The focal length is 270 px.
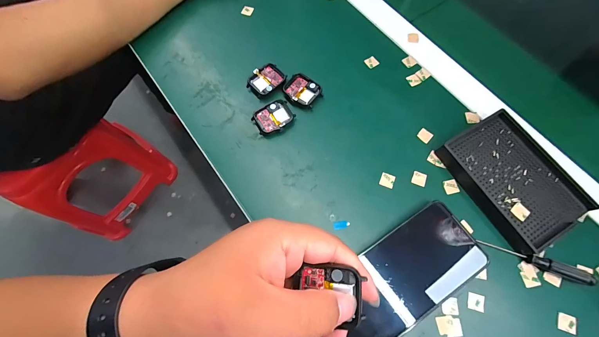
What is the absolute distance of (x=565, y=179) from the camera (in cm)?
28.4

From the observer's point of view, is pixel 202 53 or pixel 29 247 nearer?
pixel 202 53

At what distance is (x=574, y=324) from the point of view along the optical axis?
0.253 metres

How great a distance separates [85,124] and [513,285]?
864 mm

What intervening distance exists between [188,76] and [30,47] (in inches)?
6.03

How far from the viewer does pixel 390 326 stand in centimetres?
24.8

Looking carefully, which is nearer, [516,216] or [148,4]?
[516,216]

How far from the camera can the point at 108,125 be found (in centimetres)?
80.9

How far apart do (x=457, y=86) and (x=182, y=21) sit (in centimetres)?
39.4

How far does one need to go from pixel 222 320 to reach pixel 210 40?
1.205 ft

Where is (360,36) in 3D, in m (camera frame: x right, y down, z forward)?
(0.087, -0.188, 0.378)

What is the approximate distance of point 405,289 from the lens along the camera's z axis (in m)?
0.257

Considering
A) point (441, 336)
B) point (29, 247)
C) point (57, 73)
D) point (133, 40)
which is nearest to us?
point (441, 336)

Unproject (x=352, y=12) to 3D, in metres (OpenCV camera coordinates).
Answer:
(0.079, -0.230, 0.393)

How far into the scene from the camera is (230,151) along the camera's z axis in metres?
0.317

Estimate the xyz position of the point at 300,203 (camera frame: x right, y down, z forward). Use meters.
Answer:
(0.001, 0.039, 0.298)

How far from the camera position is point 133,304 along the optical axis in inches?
5.83

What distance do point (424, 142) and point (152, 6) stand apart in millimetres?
398

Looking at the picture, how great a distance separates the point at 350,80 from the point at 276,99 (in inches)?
4.03

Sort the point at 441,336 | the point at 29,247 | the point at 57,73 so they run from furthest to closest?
the point at 29,247
the point at 57,73
the point at 441,336

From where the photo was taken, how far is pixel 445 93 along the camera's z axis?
1.128 feet

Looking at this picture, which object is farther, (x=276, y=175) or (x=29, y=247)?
(x=29, y=247)

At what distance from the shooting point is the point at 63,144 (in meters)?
0.625
